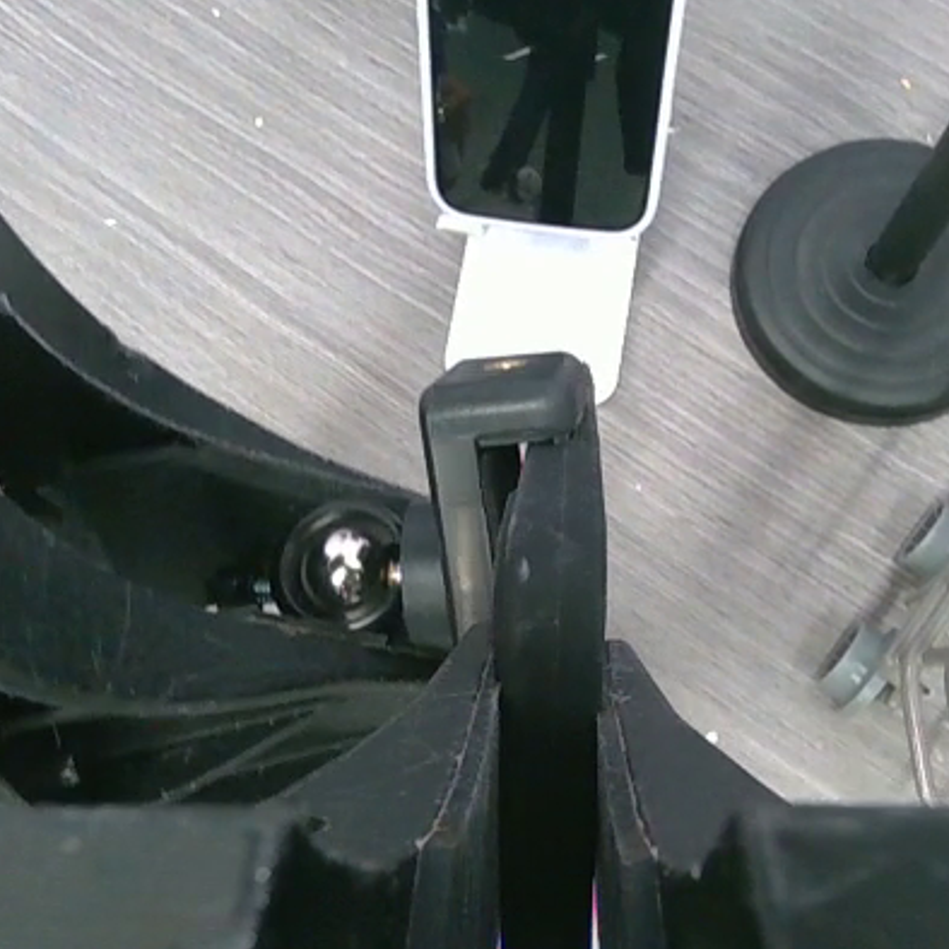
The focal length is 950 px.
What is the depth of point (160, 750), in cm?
15.1
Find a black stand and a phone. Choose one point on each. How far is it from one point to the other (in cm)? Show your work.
Black stand: at (877, 323), depth: about 34.1 cm
Phone: at (550, 63), depth: about 27.1 cm
Difference across the image: about 13.2 cm
Depth difference = 34.1 - 27.1 = 7.0 cm
Straight-line distance = sqrt(difference across the image^2 + depth difference^2) = sqrt(13.2^2 + 7.0^2) = 14.9 cm
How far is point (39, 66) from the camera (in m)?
0.39
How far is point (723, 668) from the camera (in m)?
0.34
